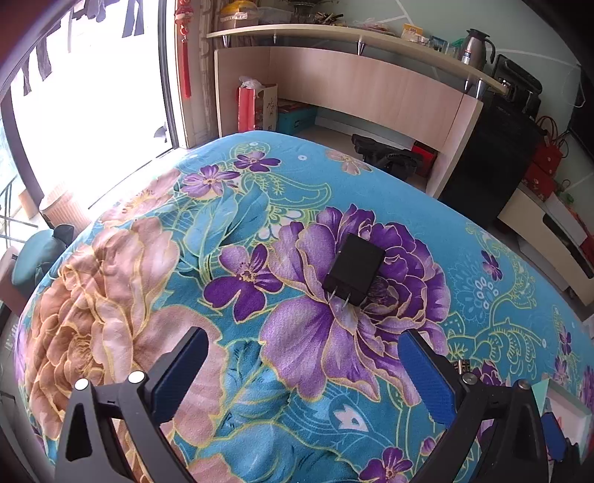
Operator: Need depth of the spot at pixel (190,123) from the camera.
[a] 1057 millimetres
[b] 2284 millimetres
[c] 489 millimetres
[d] 226 millimetres
Robot: [a]
Operator: Give me the range from the camera to the spot at pixel (202,401).
[a] 272 millimetres
[b] 62 millimetres
[c] 29 millimetres
[d] 130 millimetres
Robot: [d]
Operator: Of the spot at pixel (450,210) and the spot at pixel (283,416), which one is farther from the camera?
[a] the spot at pixel (283,416)
[b] the spot at pixel (450,210)
Robot: [b]
Operator: How far does the spot at pixel (324,424) lie from the point of view of this shot?
[a] 84 millimetres
[b] 207 millimetres
[c] 131 millimetres
Robot: [c]
